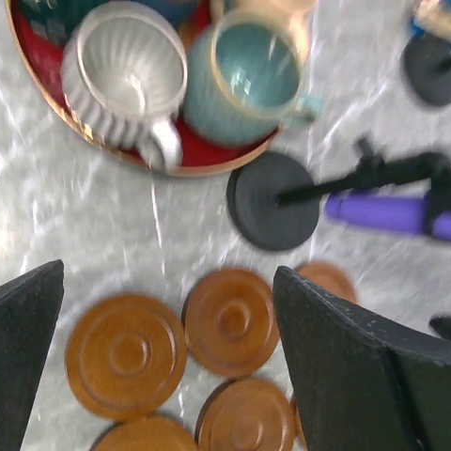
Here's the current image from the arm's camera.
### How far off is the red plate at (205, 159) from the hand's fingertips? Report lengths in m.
About 0.239 meters

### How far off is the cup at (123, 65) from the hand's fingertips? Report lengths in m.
About 0.252 meters

